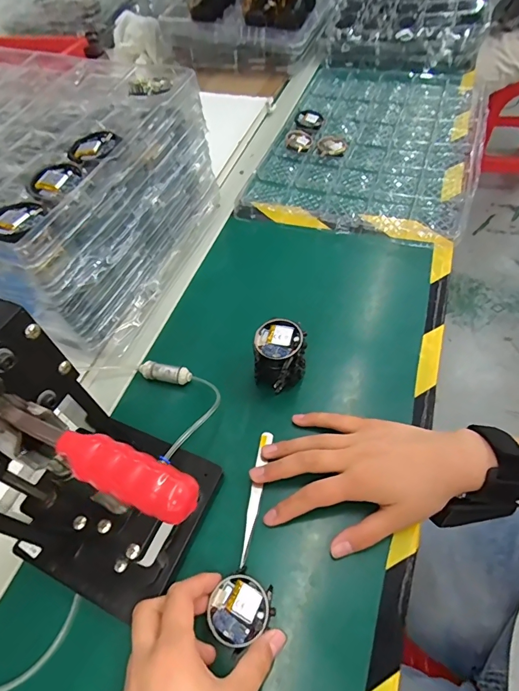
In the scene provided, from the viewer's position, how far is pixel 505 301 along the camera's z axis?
1365mm

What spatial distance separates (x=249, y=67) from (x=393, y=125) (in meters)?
0.373

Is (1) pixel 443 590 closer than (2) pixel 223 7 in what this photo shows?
Yes

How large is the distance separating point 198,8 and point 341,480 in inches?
36.93

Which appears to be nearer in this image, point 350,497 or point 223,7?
point 350,497

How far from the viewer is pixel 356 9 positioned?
91.2cm

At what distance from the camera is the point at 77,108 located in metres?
0.466

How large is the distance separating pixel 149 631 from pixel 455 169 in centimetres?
65.4

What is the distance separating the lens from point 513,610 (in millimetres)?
432

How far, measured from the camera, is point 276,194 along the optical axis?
1.995ft

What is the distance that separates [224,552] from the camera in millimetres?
331

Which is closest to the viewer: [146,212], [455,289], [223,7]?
[146,212]

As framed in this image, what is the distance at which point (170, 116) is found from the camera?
0.447 m

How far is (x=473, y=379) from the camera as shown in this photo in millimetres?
1241

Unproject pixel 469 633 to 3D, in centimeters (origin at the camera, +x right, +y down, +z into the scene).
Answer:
(23.4, 32.2, 45.7)

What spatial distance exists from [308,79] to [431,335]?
2.189 feet

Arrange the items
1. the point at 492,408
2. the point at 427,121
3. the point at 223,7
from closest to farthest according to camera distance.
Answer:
the point at 427,121 → the point at 223,7 → the point at 492,408

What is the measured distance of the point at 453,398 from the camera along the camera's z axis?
122.4cm

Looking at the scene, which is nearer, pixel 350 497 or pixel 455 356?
pixel 350 497

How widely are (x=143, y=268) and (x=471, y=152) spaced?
0.507 meters

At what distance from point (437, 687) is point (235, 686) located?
32.4 cm

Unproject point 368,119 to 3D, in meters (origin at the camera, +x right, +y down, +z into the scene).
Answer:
(0.191, -0.397, 0.717)

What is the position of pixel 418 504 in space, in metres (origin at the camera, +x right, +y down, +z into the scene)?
(0.124, 0.124, 0.320)
